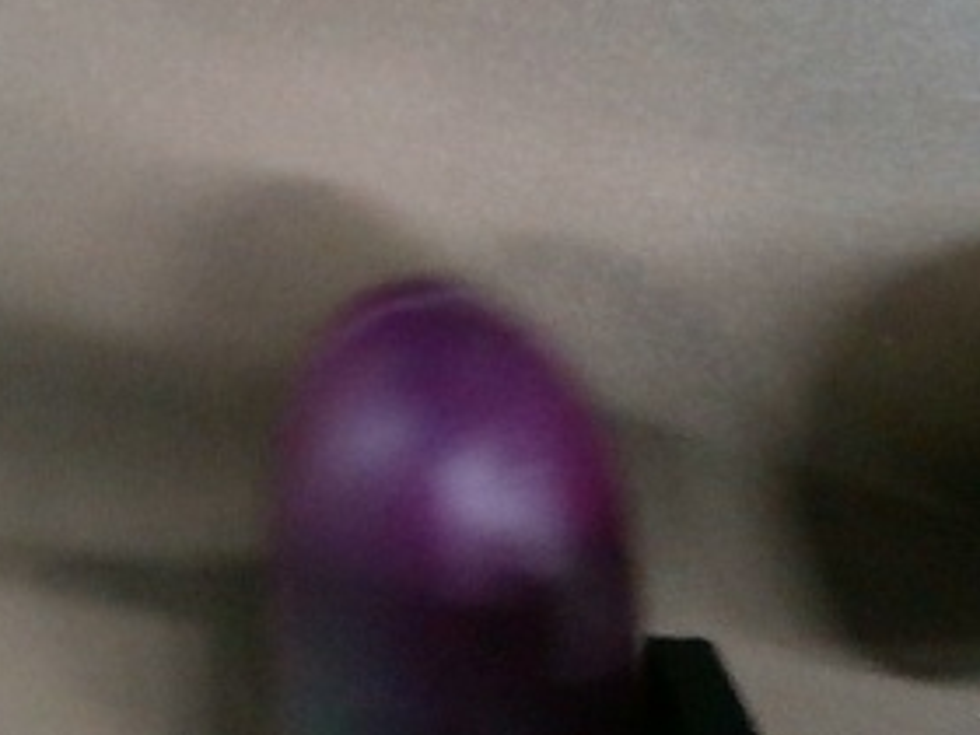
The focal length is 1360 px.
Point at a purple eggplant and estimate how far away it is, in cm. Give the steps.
Position in the image: (456, 628)
Edge pixels: (276, 658), (636, 670)
Size in pixels = √((636 − 276)² + (670 − 658)²) = 360 px
Physical size ≈ 3.5 cm
Distance = focal length × physical size / size in pixels = 1360 × 3.5 / 360 = 13.2 cm
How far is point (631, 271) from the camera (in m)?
0.15
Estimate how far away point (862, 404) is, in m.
0.15
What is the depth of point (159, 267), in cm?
14.8
